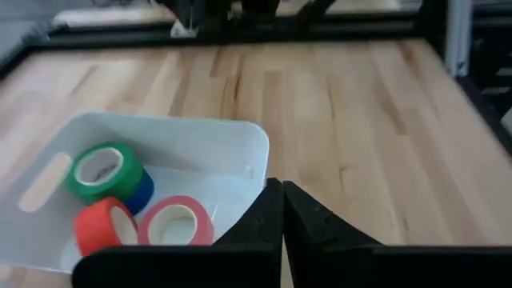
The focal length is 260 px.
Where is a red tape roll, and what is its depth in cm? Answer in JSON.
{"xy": [106, 225], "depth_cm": 19.4}
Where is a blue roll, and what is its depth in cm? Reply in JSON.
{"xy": [136, 202], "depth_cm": 24.9}
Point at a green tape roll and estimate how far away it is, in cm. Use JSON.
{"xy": [106, 172], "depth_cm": 24.4}
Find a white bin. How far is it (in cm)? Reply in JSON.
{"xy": [203, 156], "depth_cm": 27.2}
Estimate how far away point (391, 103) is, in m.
0.37
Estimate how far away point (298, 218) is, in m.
0.07
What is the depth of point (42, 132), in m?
0.34
